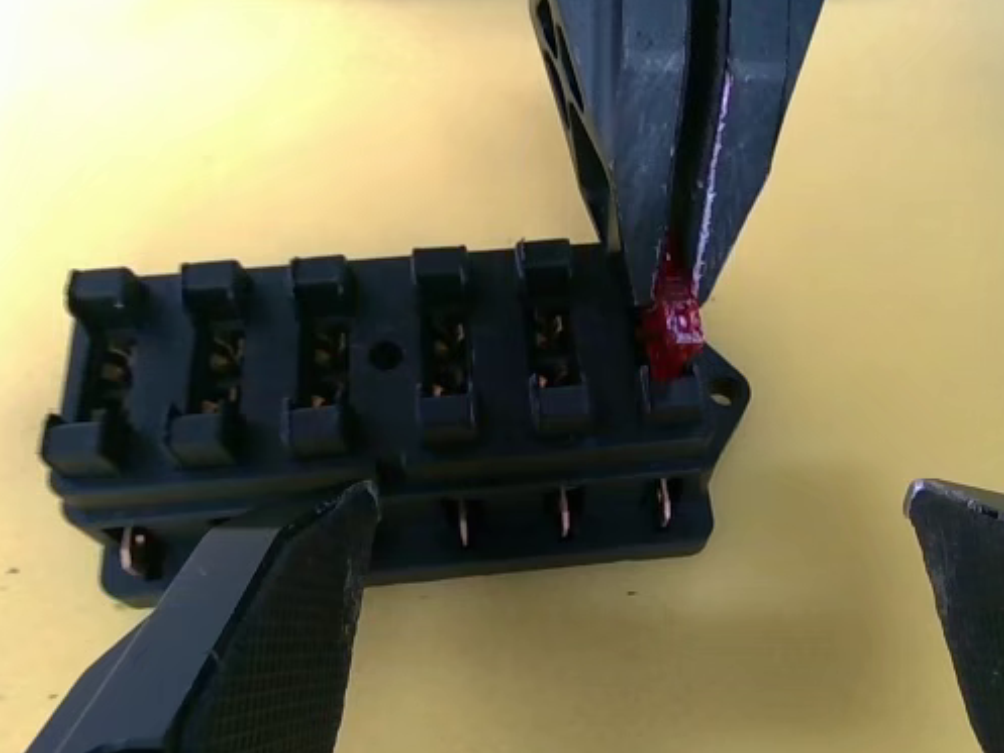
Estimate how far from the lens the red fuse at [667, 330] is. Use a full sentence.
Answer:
The camera sees the red fuse at [667, 330] at a depth of 103 mm.
